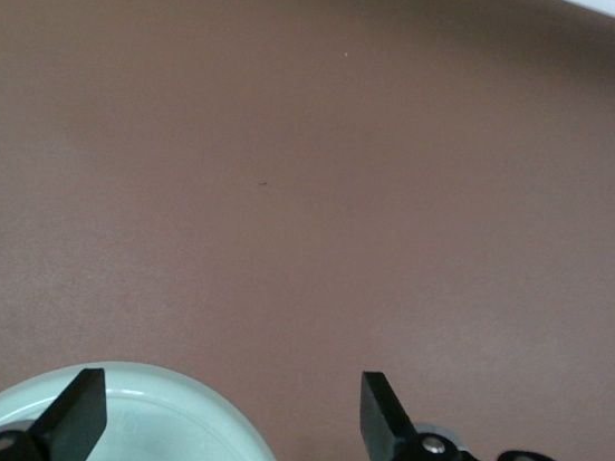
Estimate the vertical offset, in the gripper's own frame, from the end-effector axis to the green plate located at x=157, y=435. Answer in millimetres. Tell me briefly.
Move the gripper 35 millimetres down.

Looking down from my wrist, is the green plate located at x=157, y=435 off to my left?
yes

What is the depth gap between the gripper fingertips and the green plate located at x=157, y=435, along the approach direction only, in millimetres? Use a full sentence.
Along the tool axis, the green plate located at x=157, y=435 sits beyond the tool tip by 20 millimetres.

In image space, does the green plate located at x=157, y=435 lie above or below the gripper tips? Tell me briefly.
In the frame, the green plate located at x=157, y=435 is below the gripper tips.

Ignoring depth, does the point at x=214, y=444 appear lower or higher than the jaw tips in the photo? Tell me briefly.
In the photo, the point at x=214, y=444 appears lower than the jaw tips.

